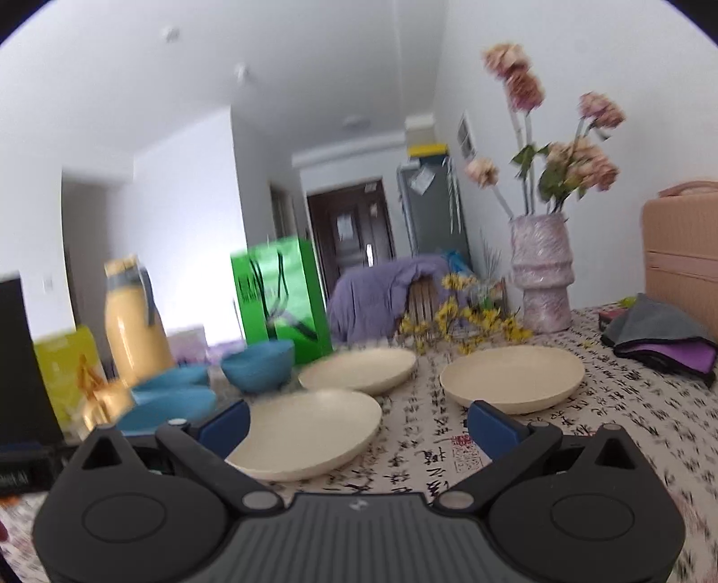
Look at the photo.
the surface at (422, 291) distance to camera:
128.7 cm
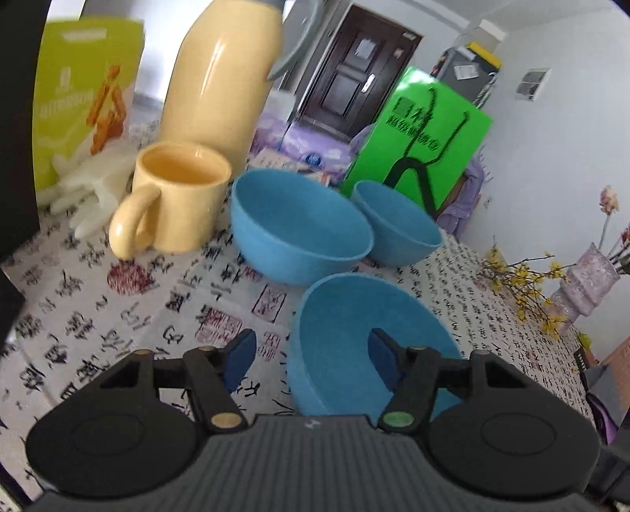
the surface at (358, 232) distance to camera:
31.8 cm
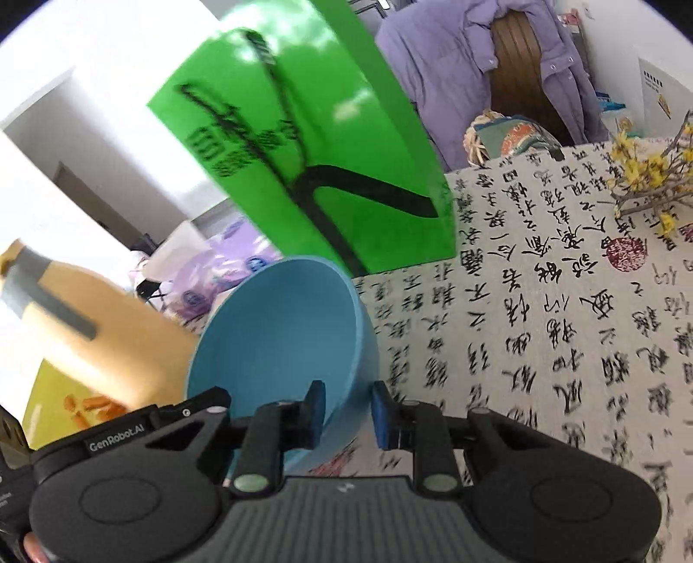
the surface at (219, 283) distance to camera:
41.9 cm
